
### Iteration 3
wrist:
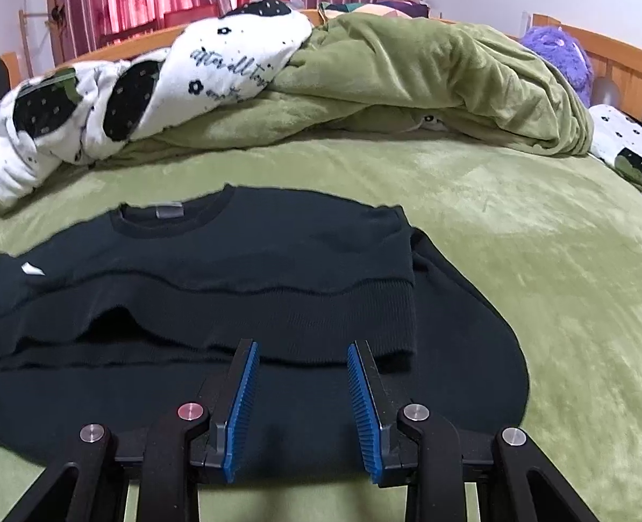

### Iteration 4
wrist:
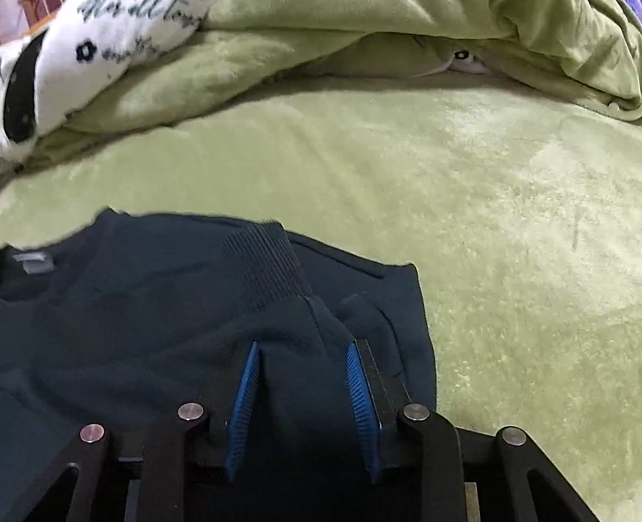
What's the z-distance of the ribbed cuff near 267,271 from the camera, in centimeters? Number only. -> 15.7
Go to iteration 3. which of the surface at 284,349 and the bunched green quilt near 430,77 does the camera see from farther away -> bunched green quilt near 430,77
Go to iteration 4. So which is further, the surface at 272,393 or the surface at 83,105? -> surface at 83,105
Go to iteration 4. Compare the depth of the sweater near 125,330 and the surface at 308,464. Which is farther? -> sweater near 125,330
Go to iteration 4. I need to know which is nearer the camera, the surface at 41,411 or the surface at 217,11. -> surface at 41,411
